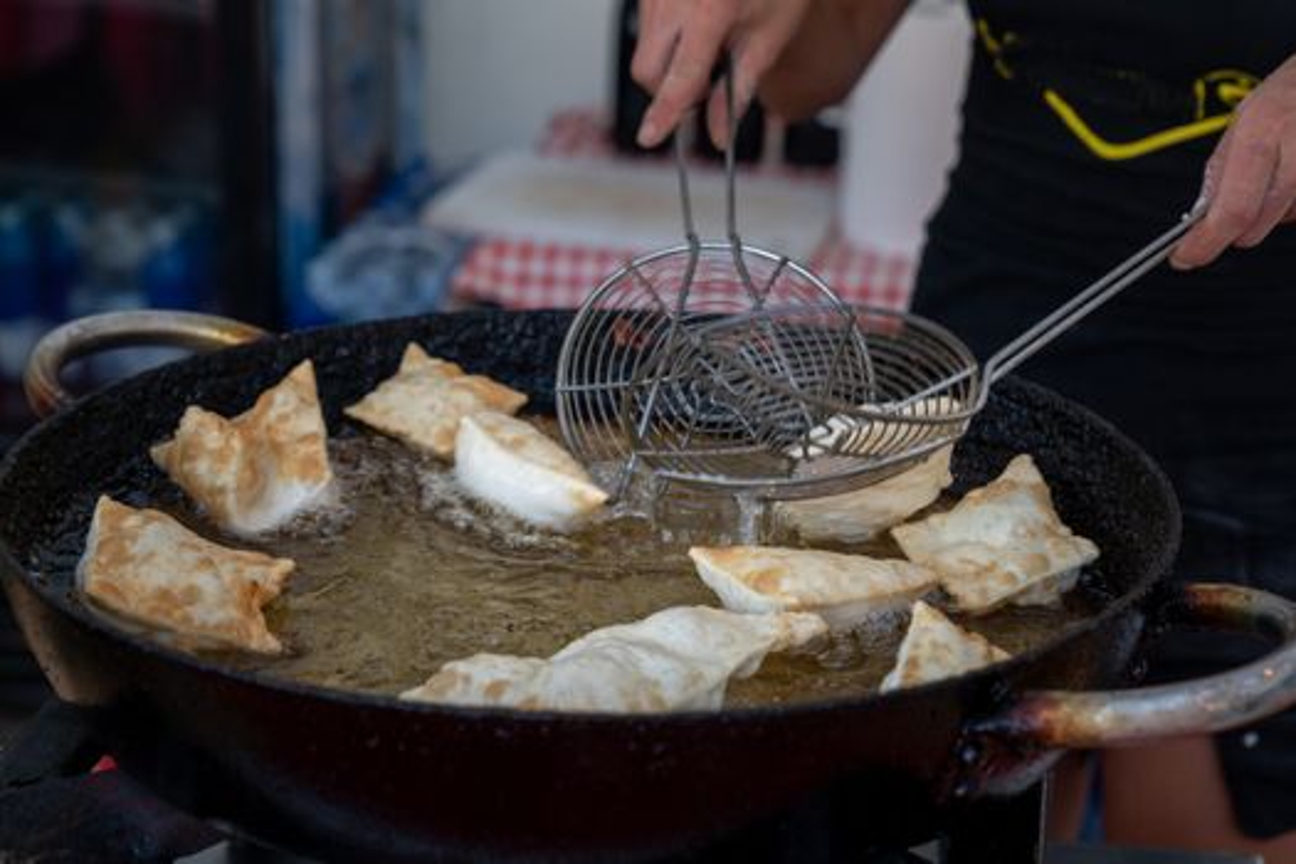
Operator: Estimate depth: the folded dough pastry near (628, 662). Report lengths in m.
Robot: 1.04 m
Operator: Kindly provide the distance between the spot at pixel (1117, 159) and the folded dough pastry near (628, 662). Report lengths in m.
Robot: 0.51 m
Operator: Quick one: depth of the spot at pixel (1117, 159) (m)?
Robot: 1.41 m
